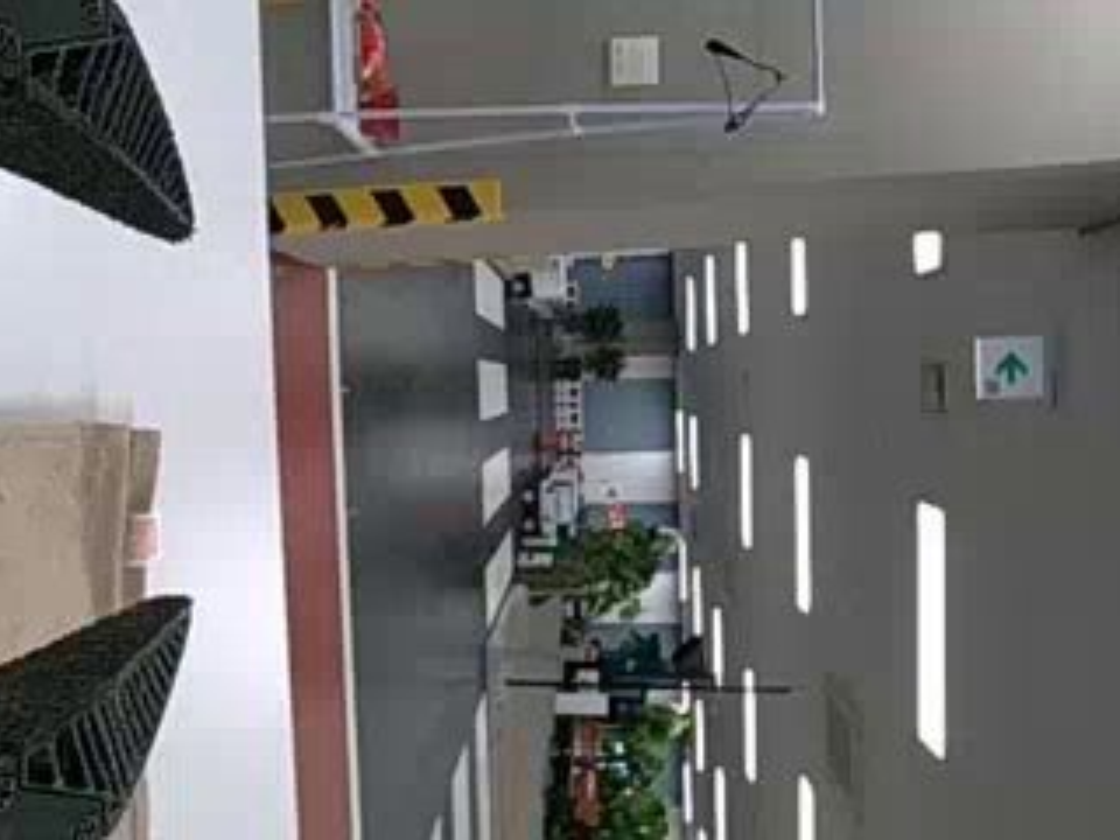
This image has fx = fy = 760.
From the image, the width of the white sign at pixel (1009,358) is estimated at 22.4 cm.
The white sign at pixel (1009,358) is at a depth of 270.2 cm.
